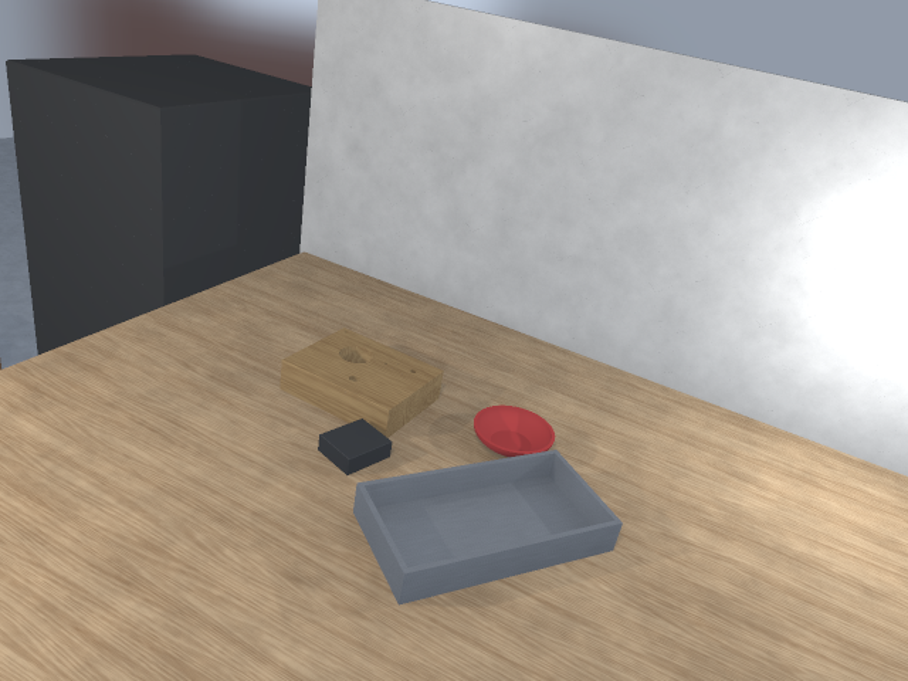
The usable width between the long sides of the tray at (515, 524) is 14 cm.
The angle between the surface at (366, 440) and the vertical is 90°.
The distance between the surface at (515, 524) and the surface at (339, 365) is 36 cm.
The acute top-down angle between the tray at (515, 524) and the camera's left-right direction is 26°.
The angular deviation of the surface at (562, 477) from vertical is 1°.
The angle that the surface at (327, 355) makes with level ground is 0°.
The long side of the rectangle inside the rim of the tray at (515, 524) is 28 cm.
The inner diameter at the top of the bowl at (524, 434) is 11 cm.
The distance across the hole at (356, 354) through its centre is 5 cm.
